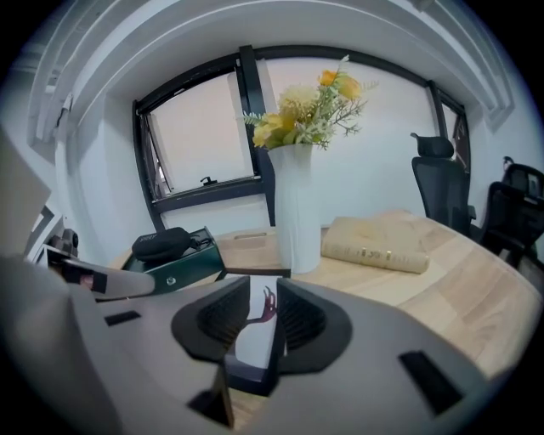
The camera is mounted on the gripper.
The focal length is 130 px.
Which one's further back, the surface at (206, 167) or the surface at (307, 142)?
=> The surface at (206, 167)
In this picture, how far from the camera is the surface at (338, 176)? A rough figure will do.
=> 695 mm
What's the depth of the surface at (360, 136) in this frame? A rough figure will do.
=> 601 mm
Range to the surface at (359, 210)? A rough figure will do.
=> 761 mm
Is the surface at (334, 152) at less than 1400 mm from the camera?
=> Yes
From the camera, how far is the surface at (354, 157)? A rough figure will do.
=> 651 mm
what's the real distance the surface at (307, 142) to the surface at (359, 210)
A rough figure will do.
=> 825 mm
